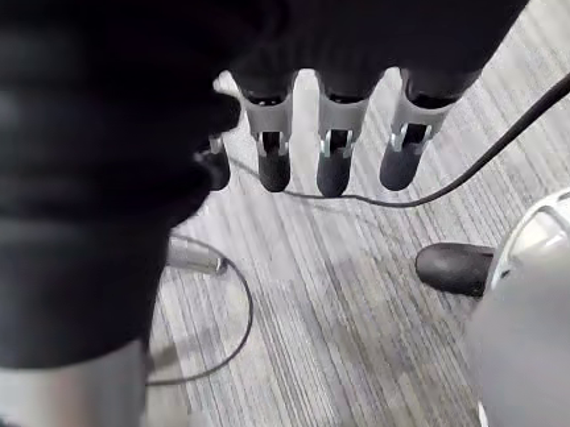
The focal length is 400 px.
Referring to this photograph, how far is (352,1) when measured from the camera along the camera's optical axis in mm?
71

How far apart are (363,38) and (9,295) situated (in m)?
0.076

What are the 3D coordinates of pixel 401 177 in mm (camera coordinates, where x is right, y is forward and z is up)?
(48, 169, 14)

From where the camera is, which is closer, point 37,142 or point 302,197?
point 37,142

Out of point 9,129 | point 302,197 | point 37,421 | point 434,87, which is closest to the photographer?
point 9,129

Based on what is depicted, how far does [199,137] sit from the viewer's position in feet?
0.204

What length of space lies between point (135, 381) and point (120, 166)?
0.052 meters

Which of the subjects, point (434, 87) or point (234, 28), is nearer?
point (234, 28)

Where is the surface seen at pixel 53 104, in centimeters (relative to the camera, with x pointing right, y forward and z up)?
(-2.8, 4.8, 1.3)

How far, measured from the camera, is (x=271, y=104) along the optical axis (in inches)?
5.15

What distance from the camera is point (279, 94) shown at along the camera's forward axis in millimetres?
124

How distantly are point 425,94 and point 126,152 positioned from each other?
87 mm

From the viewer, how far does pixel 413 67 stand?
0.307 feet

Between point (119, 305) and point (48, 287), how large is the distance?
0.012m

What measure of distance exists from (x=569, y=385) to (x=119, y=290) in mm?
111

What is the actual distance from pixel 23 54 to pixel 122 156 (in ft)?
0.050

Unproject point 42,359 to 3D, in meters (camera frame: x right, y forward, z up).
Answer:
(-0.041, 0.063, -0.024)

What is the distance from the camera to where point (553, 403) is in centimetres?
10.4

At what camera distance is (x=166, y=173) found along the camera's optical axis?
60 mm

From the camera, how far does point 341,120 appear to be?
0.149m

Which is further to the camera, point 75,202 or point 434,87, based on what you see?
point 434,87

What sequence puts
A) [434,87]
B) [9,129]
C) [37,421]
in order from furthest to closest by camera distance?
[434,87], [37,421], [9,129]

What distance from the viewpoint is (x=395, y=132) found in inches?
5.86
